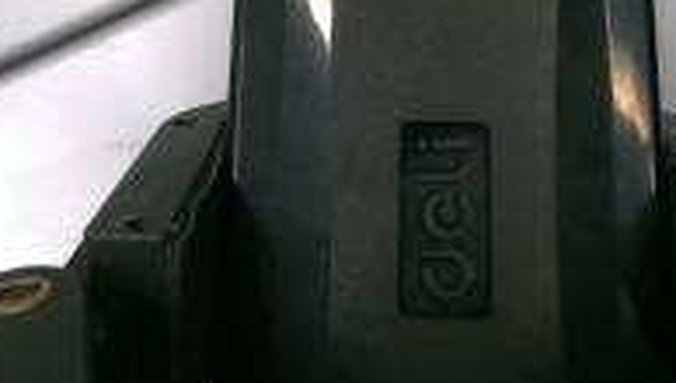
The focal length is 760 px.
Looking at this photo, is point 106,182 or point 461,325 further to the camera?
point 106,182

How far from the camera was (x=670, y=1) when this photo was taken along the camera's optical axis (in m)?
0.123

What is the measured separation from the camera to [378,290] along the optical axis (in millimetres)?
76

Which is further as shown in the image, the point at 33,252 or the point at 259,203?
the point at 33,252

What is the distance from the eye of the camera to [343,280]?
7.6 cm

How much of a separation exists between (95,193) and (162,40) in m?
0.025

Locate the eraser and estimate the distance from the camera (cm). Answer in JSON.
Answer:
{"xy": [440, 33], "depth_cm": 7.8}

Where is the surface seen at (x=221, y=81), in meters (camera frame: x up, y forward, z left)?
(0.017, 0.116, 0.018)

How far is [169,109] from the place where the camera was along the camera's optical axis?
116 millimetres

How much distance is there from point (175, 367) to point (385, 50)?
37mm

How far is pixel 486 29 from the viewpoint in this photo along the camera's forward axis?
78mm

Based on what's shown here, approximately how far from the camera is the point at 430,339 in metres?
0.075

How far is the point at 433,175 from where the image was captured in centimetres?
7.7

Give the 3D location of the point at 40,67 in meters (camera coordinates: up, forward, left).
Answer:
(0.019, 0.116, 0.046)

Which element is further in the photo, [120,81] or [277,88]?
[120,81]

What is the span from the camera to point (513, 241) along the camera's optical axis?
75mm

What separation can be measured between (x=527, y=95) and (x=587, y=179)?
10mm

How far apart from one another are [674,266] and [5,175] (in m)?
0.092
